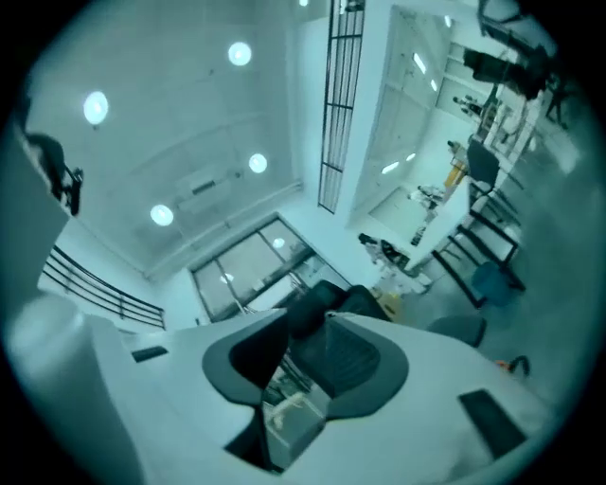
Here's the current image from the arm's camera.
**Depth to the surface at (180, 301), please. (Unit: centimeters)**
316 centimeters or so.

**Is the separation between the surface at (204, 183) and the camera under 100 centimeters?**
No

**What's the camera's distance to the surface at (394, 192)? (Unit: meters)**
The surface at (394, 192) sits about 5.42 meters away.

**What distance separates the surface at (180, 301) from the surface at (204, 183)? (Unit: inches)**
approx 131 inches

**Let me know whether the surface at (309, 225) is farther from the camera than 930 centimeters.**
No

